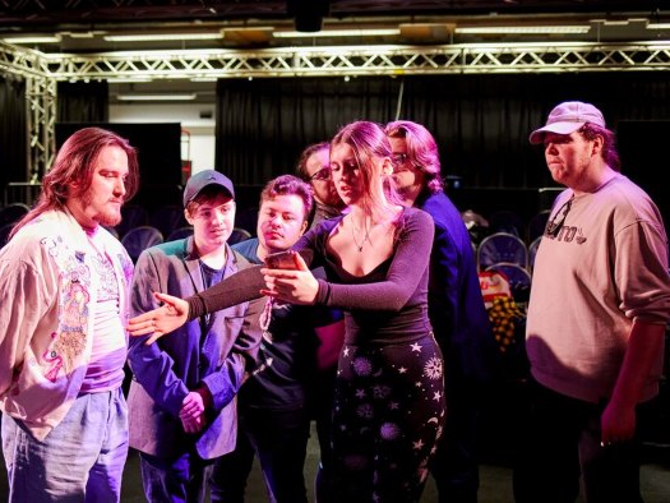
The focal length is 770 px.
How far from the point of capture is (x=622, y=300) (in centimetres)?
236

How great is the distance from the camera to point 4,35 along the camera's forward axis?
14453mm

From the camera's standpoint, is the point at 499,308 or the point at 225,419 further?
the point at 499,308

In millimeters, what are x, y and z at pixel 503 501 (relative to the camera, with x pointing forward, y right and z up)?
(4184, 907, -1345)

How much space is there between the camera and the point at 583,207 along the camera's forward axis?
2.51 m

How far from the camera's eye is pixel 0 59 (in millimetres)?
12855

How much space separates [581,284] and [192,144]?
1706 centimetres

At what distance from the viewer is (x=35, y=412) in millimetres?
1984

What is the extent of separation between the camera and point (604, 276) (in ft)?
7.83

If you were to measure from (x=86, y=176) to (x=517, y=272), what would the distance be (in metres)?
5.85

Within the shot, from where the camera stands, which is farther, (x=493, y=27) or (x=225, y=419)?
(x=493, y=27)

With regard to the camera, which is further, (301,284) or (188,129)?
(188,129)

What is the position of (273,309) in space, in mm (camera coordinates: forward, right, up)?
(2813, -224, -212)

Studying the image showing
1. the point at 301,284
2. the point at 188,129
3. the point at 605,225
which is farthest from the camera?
the point at 188,129

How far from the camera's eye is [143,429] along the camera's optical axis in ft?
8.80

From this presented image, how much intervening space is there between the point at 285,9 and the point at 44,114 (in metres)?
5.97

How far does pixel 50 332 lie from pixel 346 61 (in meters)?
11.5

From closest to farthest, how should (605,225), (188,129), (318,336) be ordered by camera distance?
(605,225), (318,336), (188,129)

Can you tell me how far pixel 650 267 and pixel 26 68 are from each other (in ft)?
42.7

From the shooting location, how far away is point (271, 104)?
1500 centimetres

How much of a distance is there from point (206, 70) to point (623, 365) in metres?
11.7

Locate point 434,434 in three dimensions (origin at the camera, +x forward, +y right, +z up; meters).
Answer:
(2.14, 0.28, -0.51)

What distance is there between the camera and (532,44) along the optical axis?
12.3m
